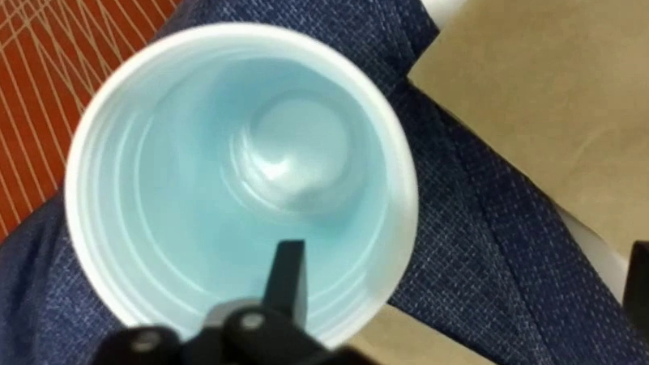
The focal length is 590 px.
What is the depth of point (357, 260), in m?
0.197
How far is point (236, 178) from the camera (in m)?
0.263
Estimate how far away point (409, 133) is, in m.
0.272
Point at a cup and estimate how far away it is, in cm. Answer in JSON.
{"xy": [238, 154], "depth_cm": 26.3}
